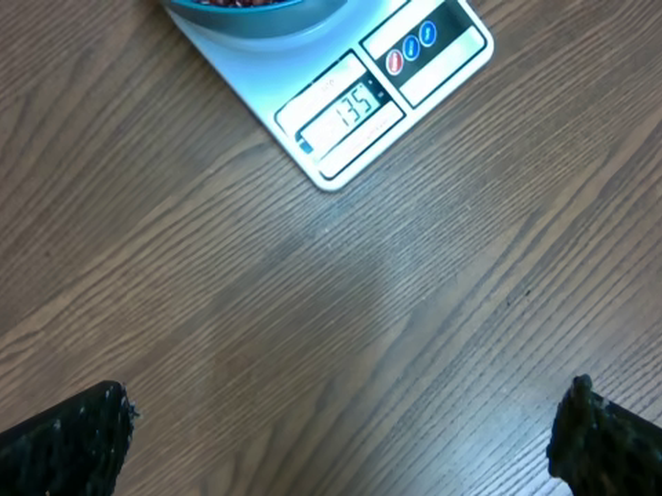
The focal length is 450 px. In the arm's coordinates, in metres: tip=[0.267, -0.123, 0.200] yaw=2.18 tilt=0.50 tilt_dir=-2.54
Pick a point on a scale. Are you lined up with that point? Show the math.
Scale: at (339, 83)
Spot straight below the gripper: (346, 314)
Error right in the image ~ -0.006 m
Error up in the image ~ 0.149 m
Image right, in the arm's axes = (cos(yaw), sin(yaw)) = (cos(2.18), sin(2.18)) = (-0.572, 0.820)
Image up, in the arm's axes = (-sin(yaw), cos(yaw)) = (-0.820, -0.572)
Move = error right * image right + error up * image up = -0.006 * (-0.572, 0.820) + 0.149 * (-0.820, -0.572) = (-0.119, -0.090) m
Target = tip + move = (0.267, -0.123) + (-0.119, -0.090) = (0.148, -0.213) m
Distance to move = sqrt((-0.119)**2 + (-0.090)**2) = 0.149 m
Lined up (within 0.02 m)? 0.149 >= 0.02, so no
